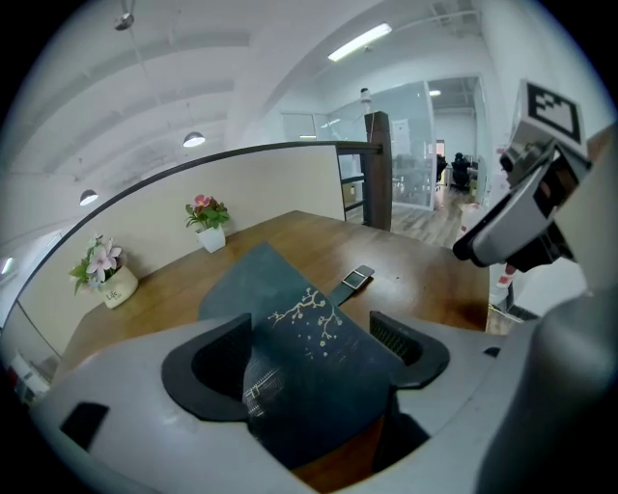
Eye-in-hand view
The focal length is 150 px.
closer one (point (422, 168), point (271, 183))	Point (271, 183).
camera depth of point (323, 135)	126.6in.
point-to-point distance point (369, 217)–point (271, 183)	34.1in.
